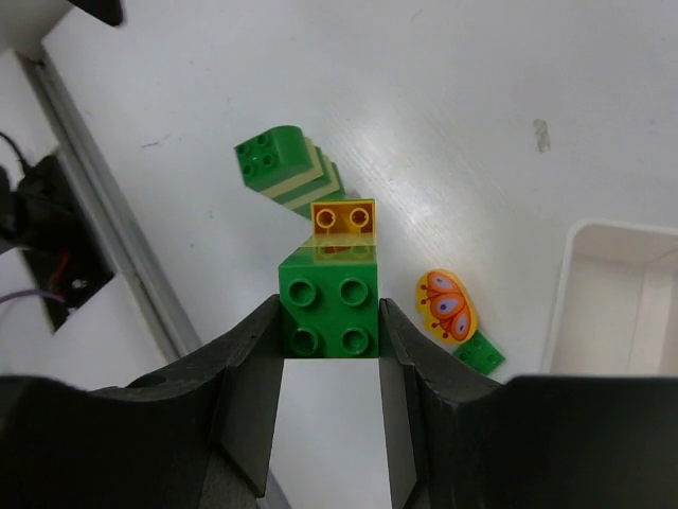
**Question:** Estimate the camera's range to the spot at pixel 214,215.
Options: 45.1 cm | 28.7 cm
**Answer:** 45.1 cm

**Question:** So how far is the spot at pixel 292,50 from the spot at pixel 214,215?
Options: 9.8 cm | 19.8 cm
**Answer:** 19.8 cm

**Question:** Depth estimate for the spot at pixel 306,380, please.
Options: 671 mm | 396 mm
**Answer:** 396 mm

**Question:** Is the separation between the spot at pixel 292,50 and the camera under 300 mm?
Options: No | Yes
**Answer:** No

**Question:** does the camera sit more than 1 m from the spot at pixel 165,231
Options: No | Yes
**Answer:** No

